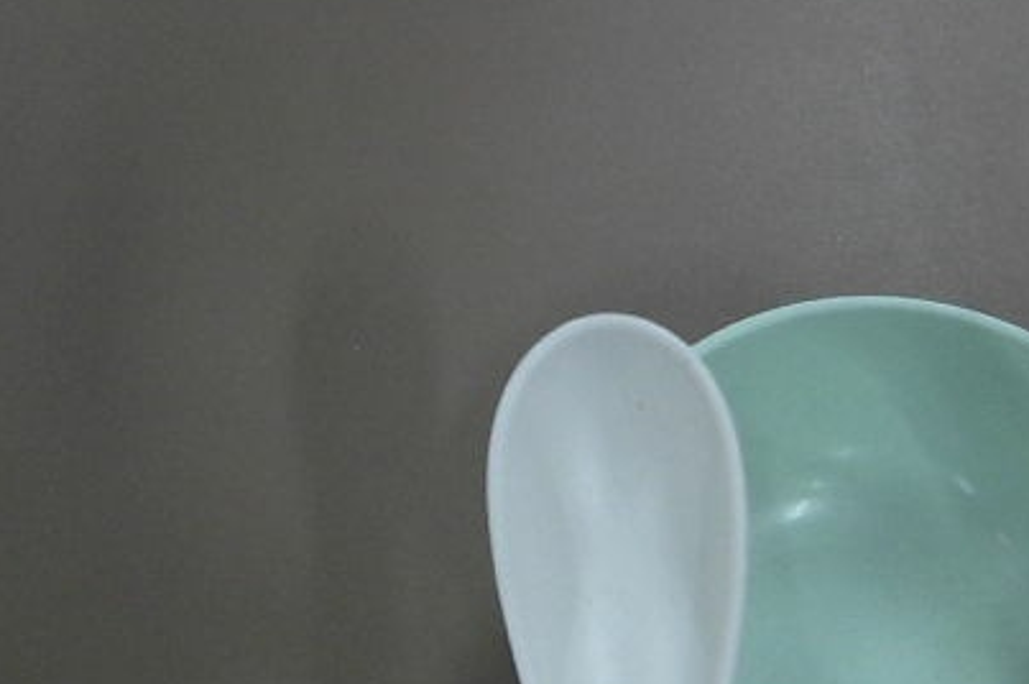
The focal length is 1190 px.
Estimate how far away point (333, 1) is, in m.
0.327
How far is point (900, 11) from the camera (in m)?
0.333
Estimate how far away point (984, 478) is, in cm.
25.6
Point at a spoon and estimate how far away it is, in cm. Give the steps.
Location: (616, 475)
Opposite edges: (506, 617), (739, 617)
Apparent span = 739 − 506 = 233 px
Actual span ≈ 3.3 cm
Distance = focal length × actual span ÷ apparent span = 1190 × 3.3 ÷ 233 = 16.9 cm
